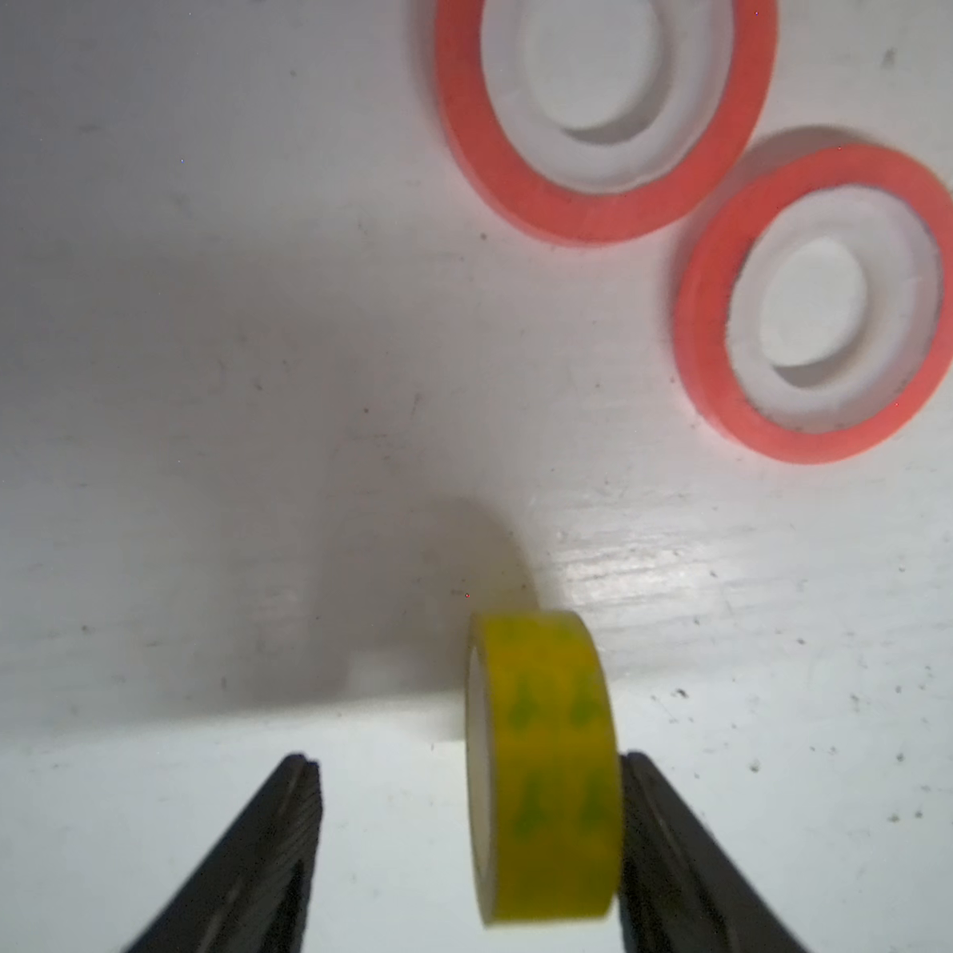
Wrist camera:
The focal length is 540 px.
### To grasp the tape at pixel 857,194, what opening width is needed? Tell me briefly.
52 mm wide.

### If I'm looking through this camera, how far away is the tape at pixel 857,194? Tell me briefly.
About 93 mm.

